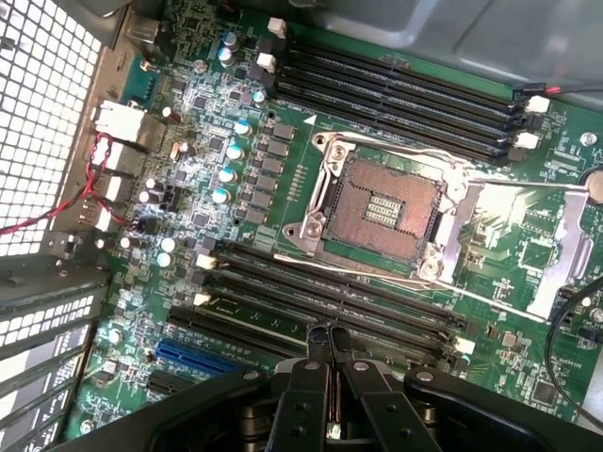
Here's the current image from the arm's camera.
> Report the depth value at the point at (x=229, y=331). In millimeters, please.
210 millimetres
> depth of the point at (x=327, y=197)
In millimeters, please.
215 millimetres
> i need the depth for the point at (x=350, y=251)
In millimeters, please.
215 millimetres
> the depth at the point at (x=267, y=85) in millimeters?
202 millimetres
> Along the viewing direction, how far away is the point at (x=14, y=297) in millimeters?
156 millimetres
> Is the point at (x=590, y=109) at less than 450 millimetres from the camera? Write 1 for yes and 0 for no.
1
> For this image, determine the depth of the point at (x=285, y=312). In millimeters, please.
216 millimetres
